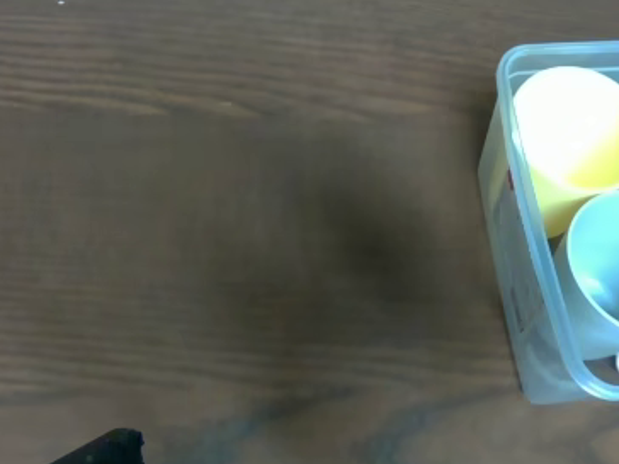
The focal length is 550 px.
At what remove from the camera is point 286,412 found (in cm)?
30.2

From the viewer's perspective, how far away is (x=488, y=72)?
0.396 meters

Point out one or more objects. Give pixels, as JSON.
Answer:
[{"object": "container", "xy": [507, 243]}]

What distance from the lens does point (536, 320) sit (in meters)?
0.242

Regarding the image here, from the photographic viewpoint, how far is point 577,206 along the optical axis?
26.1 cm

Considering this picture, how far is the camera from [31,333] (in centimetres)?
32.8

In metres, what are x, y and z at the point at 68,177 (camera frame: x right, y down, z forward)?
(-0.146, -0.033, 0.371)

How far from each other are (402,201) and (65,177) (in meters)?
0.210

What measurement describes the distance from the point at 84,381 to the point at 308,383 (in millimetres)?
120

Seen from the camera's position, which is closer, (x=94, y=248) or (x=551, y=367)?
(x=551, y=367)

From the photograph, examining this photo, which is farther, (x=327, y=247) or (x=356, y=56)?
(x=356, y=56)

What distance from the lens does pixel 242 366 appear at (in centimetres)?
31.4

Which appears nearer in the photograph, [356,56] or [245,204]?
[245,204]

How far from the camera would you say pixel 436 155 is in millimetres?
367

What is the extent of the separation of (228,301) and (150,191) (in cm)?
9.0

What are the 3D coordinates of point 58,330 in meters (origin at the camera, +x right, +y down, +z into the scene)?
(-0.136, 0.055, 0.328)

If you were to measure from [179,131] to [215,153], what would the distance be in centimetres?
2.9

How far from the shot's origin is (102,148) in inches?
14.90
